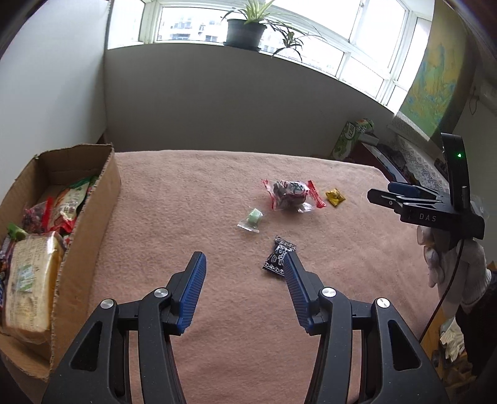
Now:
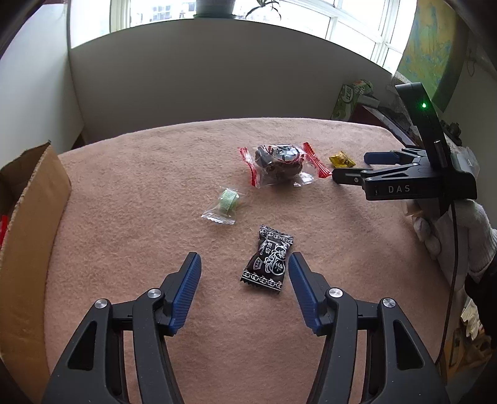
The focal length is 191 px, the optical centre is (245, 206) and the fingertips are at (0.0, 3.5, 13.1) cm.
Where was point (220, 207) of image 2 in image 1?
[249, 220]
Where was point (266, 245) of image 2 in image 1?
[279, 248]
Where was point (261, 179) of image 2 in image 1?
[277, 205]
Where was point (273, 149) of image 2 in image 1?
[287, 184]
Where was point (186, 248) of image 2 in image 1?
[226, 245]
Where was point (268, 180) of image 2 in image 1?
[281, 205]
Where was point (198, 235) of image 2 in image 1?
[234, 237]
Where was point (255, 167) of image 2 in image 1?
[273, 196]
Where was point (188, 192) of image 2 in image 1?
[225, 207]
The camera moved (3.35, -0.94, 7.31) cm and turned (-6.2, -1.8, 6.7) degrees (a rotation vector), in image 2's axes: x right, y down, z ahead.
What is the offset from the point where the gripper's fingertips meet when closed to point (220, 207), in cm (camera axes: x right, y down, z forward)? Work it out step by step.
Same point in image 1: (249, 220)
Lens distortion: small
Without the rotation = (249, 220) rotated by (6.2, 1.8, -6.7) degrees = (255, 198)
Shift in x = 255 - 220 = 35 px
Pixels from centre = 255 - 245 = 10 px
Depth = (focal length × move right - pixels from centre × move ahead) / shift = (191 × 3.35 - 10 × 7.31) / 35 = (639.85 - 73.1) / 35 = 566.75 / 35 = 16.2 cm
Right of the camera = (x - centre x) × depth / focal length = (220 - 245) × 16.2 / 191 = -2.1 cm
Down from the camera = (y - centre y) × depth / focal length = (207 - 206) × 16.2 / 191 = 0.1 cm
Offset = (right, down, depth) - fingertips = (-2.1, 0.1, 16.2) - (0.0, 3.5, 13.1) = (-2.1, -3.4, 3.1) cm
Between the fingers? no
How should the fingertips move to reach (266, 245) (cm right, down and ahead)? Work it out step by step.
Same point in image 1: (279, 248)
Lens distortion: small
Without the rotation = (279, 248) rotated by (6.2, 1.8, -6.7) degrees = (288, 222)
Shift in y = 222 - 245 = -23 px
Pixels from centre = 222 - 206 = 16 px
Depth = (focal length × move down - pixels from centre × move ahead) / shift = (191 × (-0.94) - 16 × 7.31) / (-23) = (-179.54 - 116.96) / (-23) = -296.5 / (-23) = 12.9 cm
Right of the camera = (x - centre x) × depth / focal length = (266 - 245) × 12.9 / 191 = 1.4 cm
Down from the camera = (y - centre y) × depth / focal length = (245 - 206) × 12.9 / 191 = 2.6 cm
Offset = (right, down, depth) - fingertips = (1.4, 2.6, 12.9) - (0.0, 3.5, 13.1) = (1.4, -0.9, -0.2) cm
Between the fingers? yes
